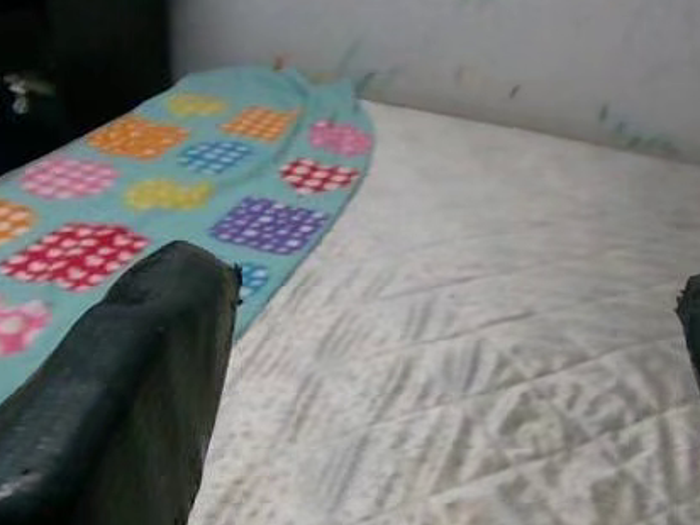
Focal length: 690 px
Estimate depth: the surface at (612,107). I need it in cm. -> The surface at (612,107) sits about 129.3 centimetres away.
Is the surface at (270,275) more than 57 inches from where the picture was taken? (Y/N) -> N.
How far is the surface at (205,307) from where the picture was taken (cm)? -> It's about 8.7 centimetres away.
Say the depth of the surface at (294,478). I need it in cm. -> Estimated at 58.0 centimetres.
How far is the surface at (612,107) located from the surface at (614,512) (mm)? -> Approximately 929 millimetres.
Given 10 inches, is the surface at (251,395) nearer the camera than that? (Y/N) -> N.
